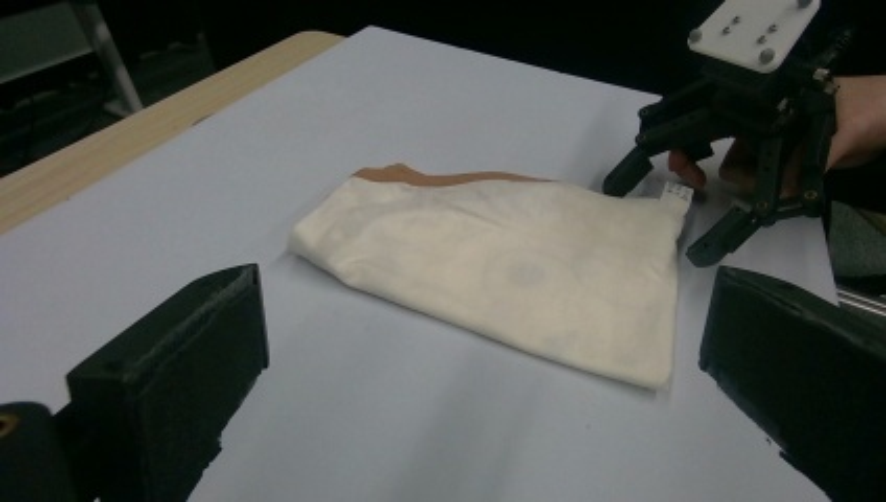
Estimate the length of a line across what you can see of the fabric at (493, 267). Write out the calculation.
True size ~ 23.7 cm
Endpoints: (289, 245), (675, 288)
Apparent size = sqrt((675 - 289)**2 + (288 - 245)**2) = 388 px
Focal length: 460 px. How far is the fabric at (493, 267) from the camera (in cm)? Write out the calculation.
Distance = focal length * true size / apparent size = 460 * 23.7 / 388 = 28.1 cm
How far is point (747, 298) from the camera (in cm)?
7.6
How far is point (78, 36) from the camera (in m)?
1.39
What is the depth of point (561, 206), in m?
0.32
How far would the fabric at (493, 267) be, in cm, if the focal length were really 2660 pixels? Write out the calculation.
Distance = focal length * true size / apparent size = 2660 * 23.7 / 388 = 162.5 cm
